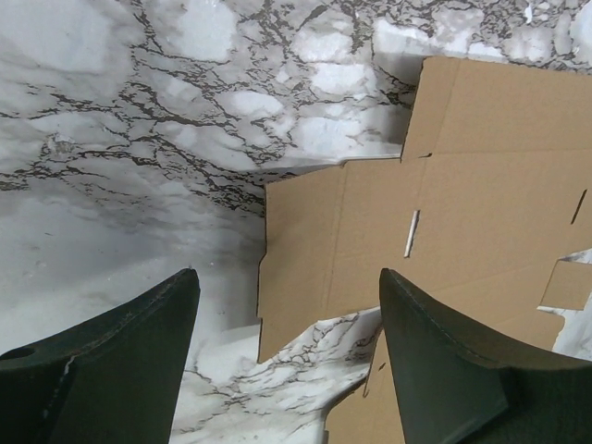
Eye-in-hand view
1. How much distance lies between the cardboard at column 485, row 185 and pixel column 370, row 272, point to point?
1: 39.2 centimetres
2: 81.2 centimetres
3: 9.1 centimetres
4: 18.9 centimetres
3: 9.1 centimetres
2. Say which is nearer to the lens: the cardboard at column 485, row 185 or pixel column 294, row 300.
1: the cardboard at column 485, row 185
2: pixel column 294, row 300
2: pixel column 294, row 300
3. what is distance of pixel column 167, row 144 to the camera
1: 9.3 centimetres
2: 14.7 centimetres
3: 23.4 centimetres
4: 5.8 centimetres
2: 14.7 centimetres
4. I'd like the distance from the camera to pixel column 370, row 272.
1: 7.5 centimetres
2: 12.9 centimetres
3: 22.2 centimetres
3: 22.2 centimetres
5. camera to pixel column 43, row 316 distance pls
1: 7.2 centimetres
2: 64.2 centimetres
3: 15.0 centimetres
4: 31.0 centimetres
3: 15.0 centimetres
